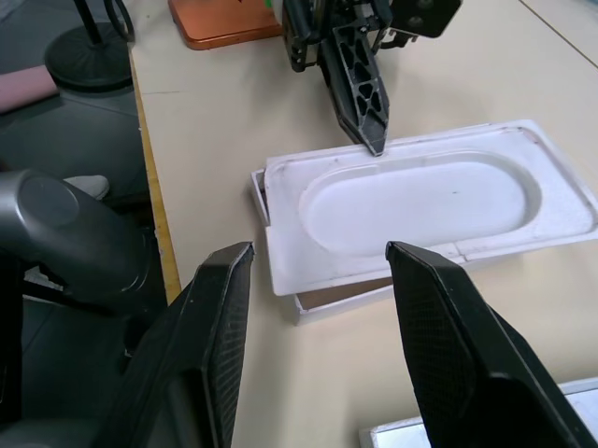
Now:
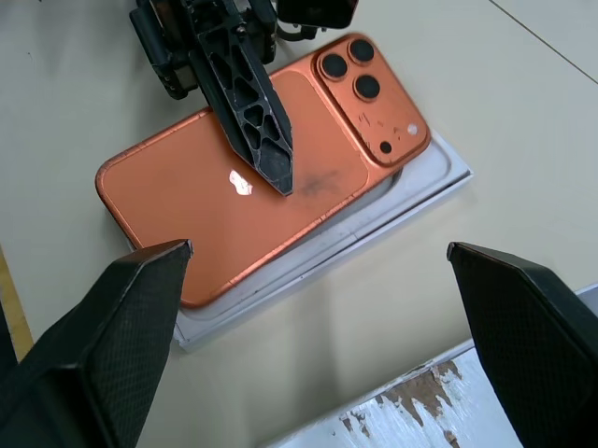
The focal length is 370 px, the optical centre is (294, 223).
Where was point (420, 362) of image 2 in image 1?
hidden
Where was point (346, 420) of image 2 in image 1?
hidden
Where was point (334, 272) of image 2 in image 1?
hidden
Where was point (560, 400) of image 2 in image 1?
on the gripper
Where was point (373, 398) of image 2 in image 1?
hidden
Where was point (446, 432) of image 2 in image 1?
out of view
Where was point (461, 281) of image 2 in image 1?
on the gripper
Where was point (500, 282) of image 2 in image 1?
on the gripper
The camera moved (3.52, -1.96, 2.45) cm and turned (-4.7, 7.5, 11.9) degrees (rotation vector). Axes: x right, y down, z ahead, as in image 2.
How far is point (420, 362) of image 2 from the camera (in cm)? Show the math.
Match in image 1: hidden, so can't triangulate
Estimated depth ≈ 16.6 cm
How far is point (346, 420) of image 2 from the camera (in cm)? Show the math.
Match in image 1: hidden, so can't triangulate
Estimated depth ≈ 14.9 cm
